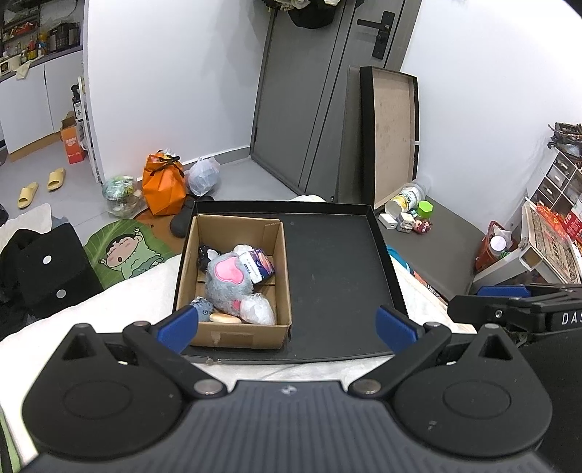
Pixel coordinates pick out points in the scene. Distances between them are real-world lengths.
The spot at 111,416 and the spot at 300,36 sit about 142 centimetres from each other.
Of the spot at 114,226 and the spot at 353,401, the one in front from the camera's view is the spot at 353,401.
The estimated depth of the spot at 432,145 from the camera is 83 centimetres.
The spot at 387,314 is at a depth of 12 centimetres.
